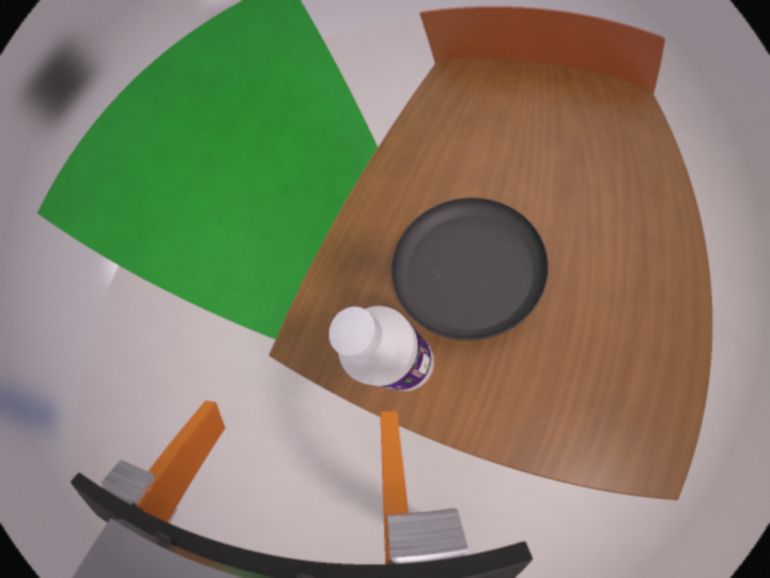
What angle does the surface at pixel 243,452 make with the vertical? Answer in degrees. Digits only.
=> 90
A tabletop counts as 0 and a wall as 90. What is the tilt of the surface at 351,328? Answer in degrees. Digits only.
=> 0
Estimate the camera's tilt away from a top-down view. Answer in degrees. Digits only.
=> 30
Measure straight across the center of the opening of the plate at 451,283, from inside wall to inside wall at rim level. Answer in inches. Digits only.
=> 6.2
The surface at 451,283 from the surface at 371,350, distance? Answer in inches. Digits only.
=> 5.8
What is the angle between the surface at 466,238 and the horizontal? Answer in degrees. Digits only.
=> 0
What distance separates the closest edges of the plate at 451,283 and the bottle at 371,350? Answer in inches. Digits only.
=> 0.3
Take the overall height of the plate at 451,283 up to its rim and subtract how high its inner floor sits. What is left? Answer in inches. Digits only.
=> 0.7
